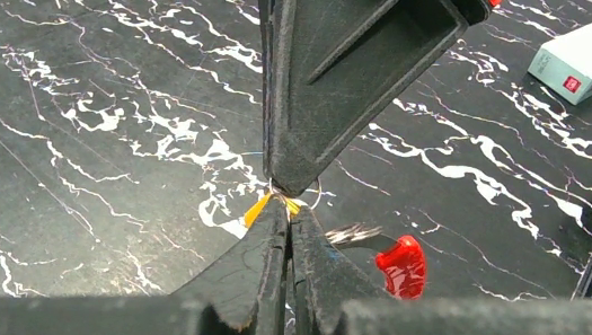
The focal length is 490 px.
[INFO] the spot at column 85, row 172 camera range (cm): 32.0
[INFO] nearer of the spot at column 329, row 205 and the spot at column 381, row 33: spot at column 381, row 33
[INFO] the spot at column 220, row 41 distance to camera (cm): 43.3
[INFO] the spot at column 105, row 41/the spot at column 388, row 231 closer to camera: spot at column 388, row 231
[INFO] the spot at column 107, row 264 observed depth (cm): 28.0
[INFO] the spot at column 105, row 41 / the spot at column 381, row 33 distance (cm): 32.1
